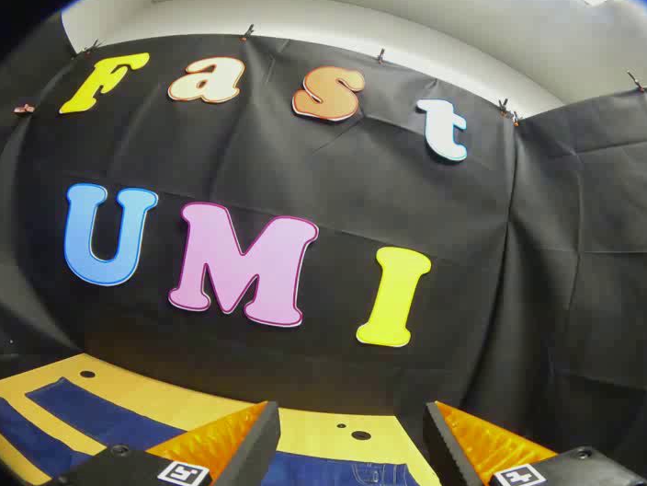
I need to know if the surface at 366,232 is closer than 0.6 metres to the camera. No.
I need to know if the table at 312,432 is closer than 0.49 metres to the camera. No.
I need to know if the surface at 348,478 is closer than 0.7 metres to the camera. Yes.
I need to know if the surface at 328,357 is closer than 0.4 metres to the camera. No.
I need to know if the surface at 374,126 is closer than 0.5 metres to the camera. No.
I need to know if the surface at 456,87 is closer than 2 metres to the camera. Yes.
